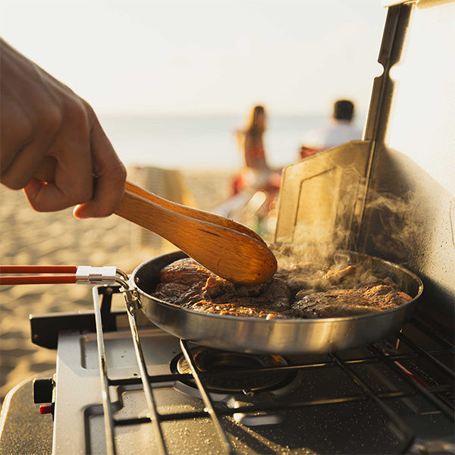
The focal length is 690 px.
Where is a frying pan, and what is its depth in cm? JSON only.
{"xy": [277, 327], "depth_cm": 48.5}
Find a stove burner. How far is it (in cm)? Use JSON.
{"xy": [237, 377], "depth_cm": 55.2}
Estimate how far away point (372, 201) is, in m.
0.661
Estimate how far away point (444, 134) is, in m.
0.569
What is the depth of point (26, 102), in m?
0.432
